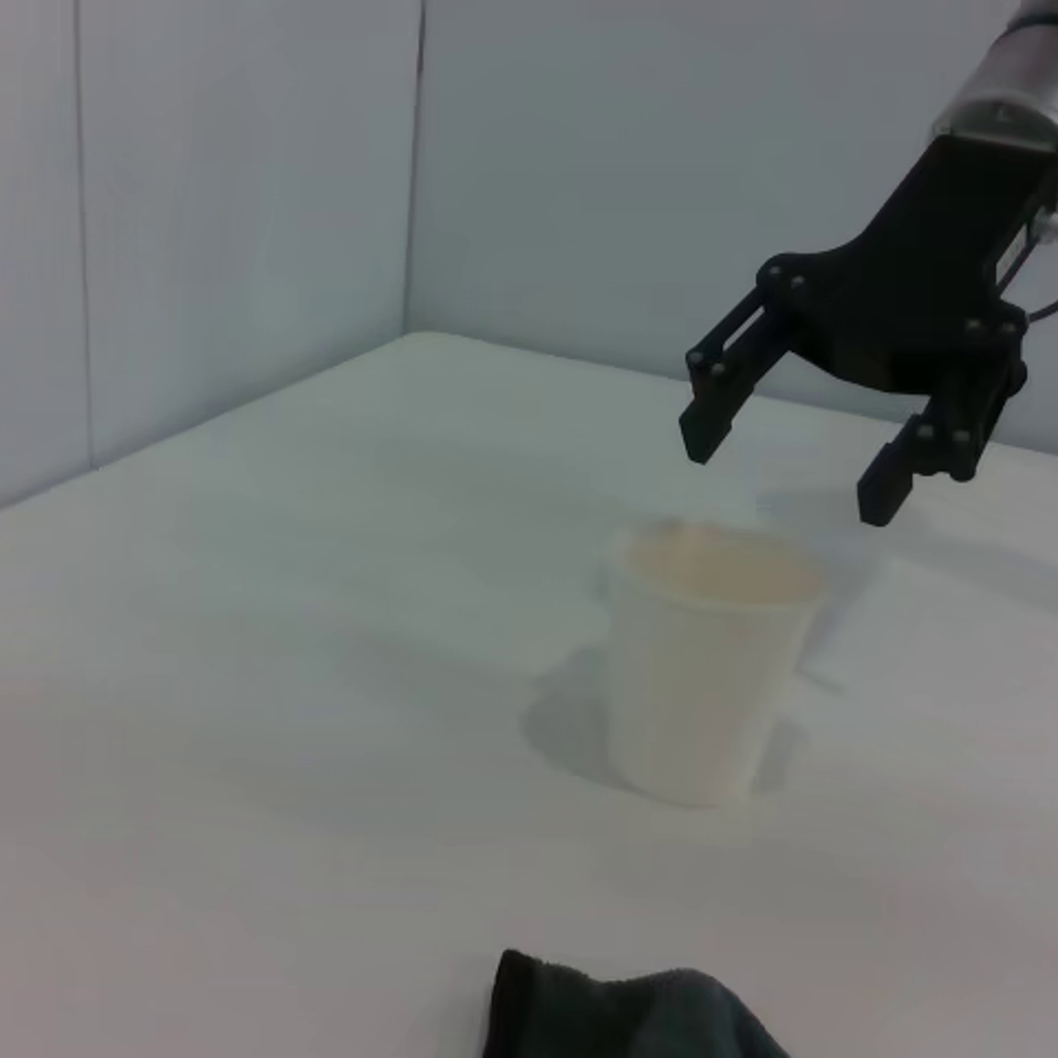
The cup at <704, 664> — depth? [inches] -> About 17.1 in.
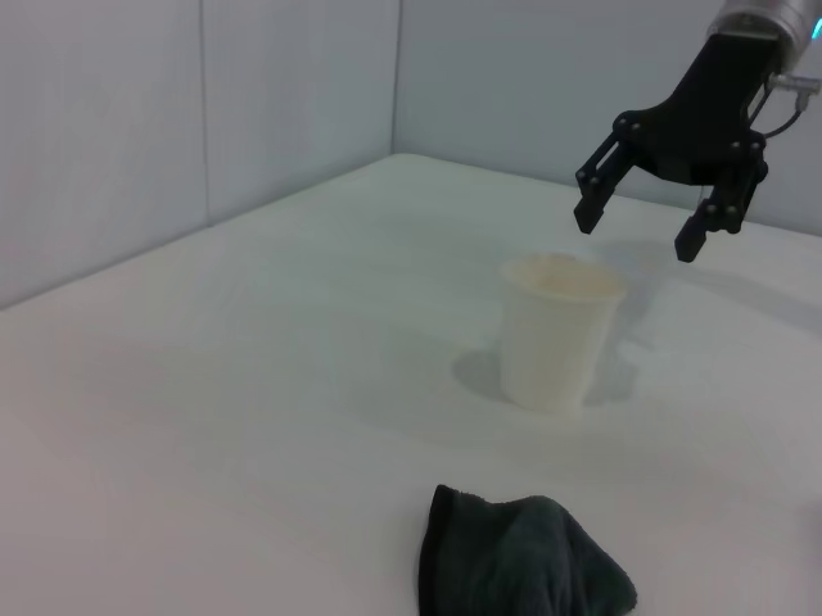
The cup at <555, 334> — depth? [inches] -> About 17.5 in.
